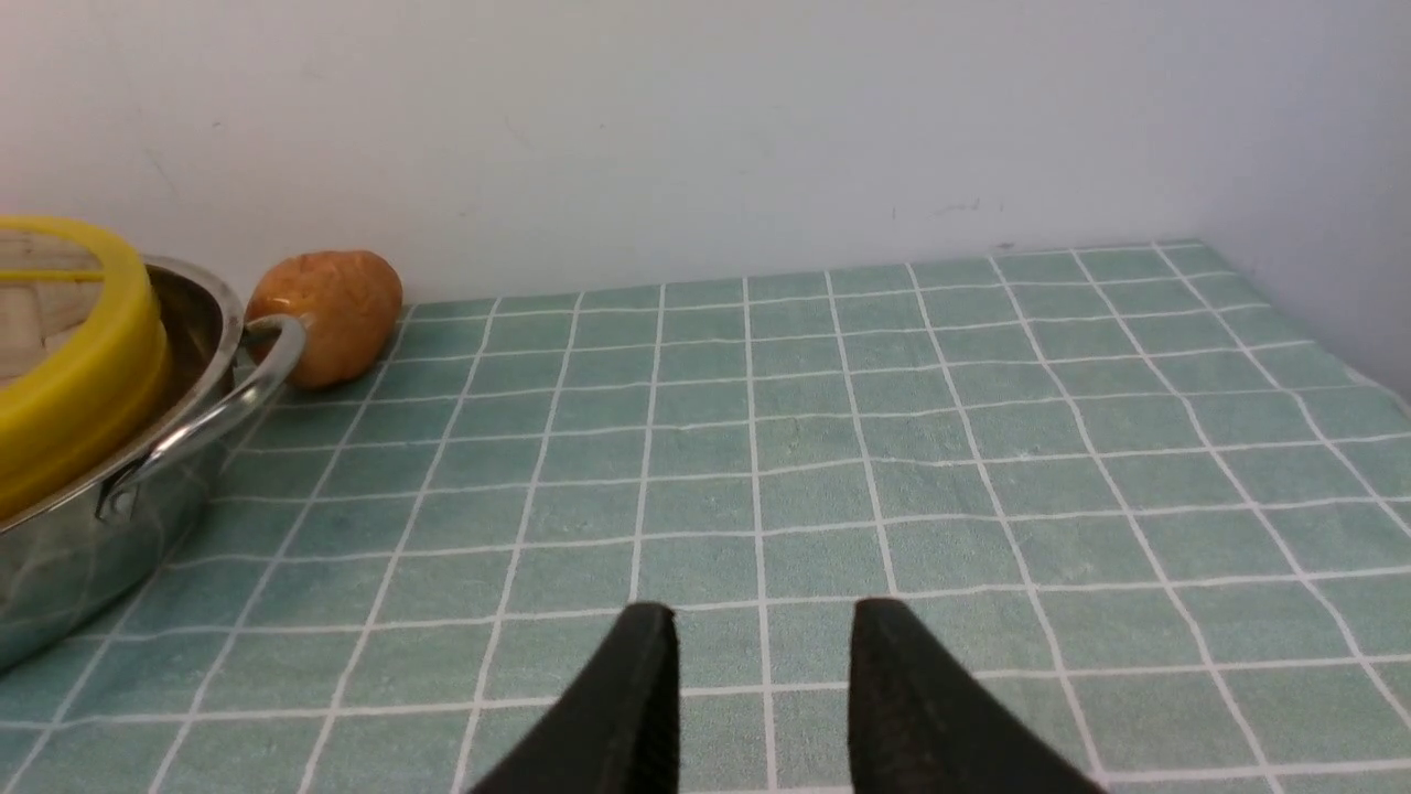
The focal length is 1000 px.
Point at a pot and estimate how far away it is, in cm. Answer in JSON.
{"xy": [85, 544], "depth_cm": 33.9}
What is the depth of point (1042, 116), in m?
0.524
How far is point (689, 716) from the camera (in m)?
0.313
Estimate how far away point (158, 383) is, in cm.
39.3
